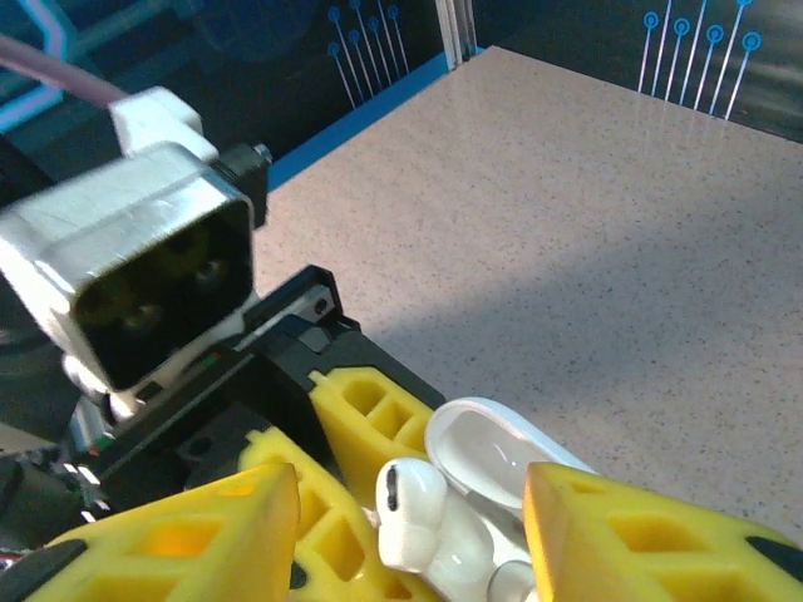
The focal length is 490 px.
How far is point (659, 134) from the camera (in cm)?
55.5
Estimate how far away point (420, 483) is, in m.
0.103
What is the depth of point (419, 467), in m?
0.107
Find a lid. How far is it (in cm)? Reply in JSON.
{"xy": [483, 445], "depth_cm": 11.2}
